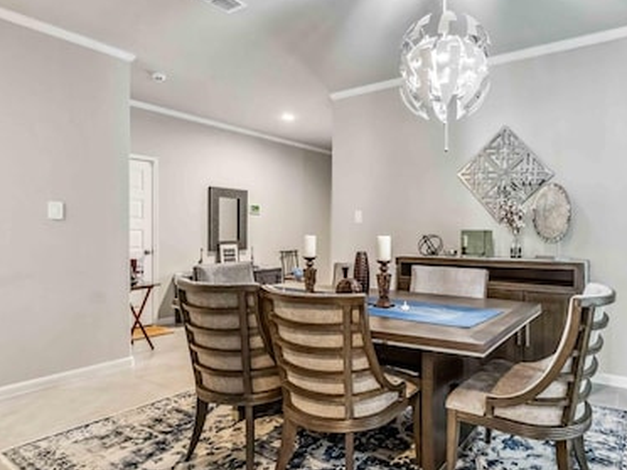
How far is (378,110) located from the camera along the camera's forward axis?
4612 millimetres

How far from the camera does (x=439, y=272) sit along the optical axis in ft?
10.00

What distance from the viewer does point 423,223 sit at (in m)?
4.22

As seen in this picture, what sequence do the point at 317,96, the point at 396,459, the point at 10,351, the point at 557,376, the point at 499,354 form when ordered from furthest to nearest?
the point at 317,96 → the point at 10,351 → the point at 499,354 → the point at 396,459 → the point at 557,376

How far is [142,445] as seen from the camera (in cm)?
263

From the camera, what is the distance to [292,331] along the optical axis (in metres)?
1.83

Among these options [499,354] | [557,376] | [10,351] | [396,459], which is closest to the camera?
[557,376]

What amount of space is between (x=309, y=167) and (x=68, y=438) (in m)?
5.82

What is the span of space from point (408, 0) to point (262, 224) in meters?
4.66

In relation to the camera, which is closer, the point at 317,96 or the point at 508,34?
the point at 508,34

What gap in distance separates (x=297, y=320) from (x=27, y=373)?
2.80 metres

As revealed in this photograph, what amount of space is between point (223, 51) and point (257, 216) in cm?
332

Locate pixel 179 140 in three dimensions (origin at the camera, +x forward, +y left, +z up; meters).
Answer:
(6.17, 1.65, 1.21)

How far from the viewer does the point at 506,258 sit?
3.47 meters

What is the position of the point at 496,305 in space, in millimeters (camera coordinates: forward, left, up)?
(2463, -1071, -413)

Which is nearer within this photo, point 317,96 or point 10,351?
point 10,351

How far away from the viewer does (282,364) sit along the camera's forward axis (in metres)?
1.98

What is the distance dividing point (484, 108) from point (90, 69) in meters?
3.28

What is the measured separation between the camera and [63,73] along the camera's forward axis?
3.87 m

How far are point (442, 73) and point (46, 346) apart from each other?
346 centimetres

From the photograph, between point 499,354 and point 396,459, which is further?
point 499,354

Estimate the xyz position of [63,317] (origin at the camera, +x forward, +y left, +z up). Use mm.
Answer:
(3846, 1874, -642)

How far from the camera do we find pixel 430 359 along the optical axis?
78.2 inches
